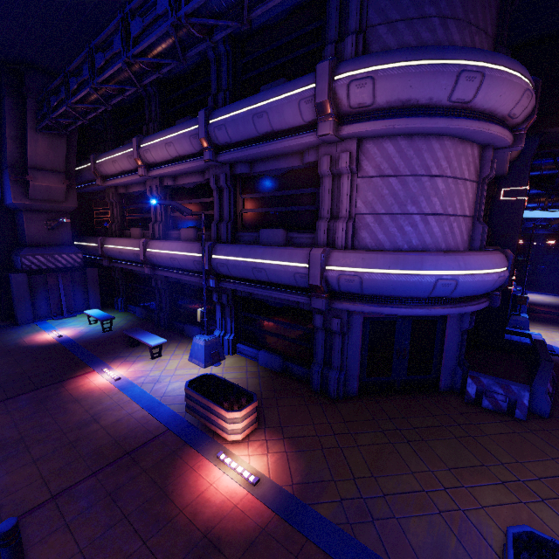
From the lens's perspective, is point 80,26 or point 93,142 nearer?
point 80,26

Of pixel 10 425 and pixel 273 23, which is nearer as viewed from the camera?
pixel 10 425

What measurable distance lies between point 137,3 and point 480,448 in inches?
570

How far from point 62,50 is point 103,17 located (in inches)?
139

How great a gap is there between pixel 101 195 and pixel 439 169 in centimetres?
1965

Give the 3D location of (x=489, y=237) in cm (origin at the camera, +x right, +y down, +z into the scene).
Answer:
(929, -187, 1237)

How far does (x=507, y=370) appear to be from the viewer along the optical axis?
10.8 meters

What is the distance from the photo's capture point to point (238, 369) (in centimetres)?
1058

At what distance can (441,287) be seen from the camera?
704 cm

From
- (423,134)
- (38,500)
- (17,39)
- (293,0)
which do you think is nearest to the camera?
(38,500)

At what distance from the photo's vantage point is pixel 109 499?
542cm

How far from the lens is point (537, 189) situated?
13.8 meters

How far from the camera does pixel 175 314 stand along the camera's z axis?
14.9 m

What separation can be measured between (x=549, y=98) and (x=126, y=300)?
23.0m

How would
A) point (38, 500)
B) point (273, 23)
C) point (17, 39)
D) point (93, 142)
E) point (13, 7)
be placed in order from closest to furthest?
point (38, 500), point (273, 23), point (13, 7), point (17, 39), point (93, 142)

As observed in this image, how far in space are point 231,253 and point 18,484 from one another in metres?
7.54

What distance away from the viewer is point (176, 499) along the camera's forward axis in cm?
545

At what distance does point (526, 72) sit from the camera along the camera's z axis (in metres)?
6.82

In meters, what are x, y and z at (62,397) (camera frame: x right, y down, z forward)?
(-6.72, 3.67, 8.66)

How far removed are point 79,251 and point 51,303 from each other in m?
3.42

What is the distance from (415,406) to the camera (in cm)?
848

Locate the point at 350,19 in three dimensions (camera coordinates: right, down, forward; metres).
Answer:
(1.85, -6.77, 7.28)
